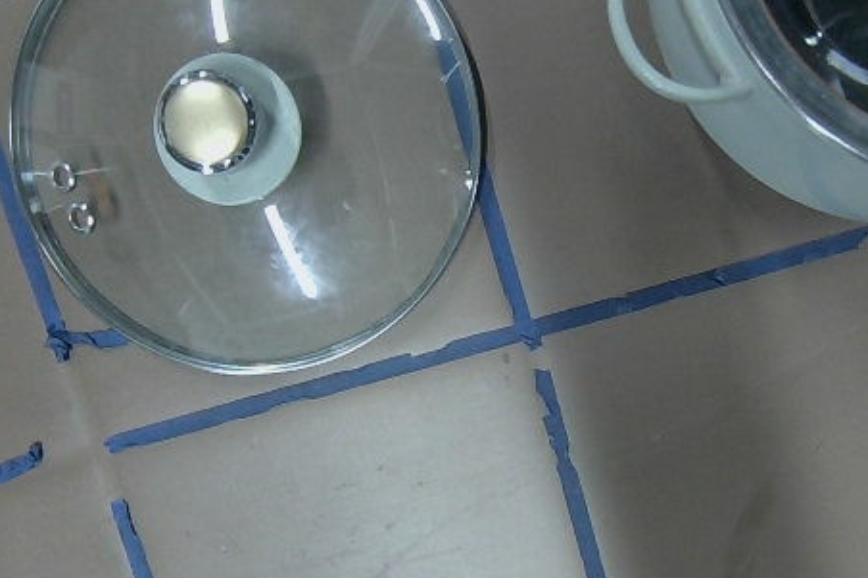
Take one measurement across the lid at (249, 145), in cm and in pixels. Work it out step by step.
Actual size ≈ 24.4 cm
Opposite edges: (10, 145), (484, 145)
Size in the image = 484 − 10 = 474 px
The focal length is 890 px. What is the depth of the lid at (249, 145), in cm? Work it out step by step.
Distance from the camera = focal length × actual size / size in the image = 890 × 24.4 / 474 = 45.8 cm
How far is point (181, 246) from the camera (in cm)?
46.3
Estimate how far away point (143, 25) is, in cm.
44.7
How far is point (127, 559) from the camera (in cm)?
48.6
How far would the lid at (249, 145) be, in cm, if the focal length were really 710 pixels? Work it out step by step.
Distance from the camera = focal length × actual size / size in the image = 710 × 24.4 / 474 = 36.5 cm
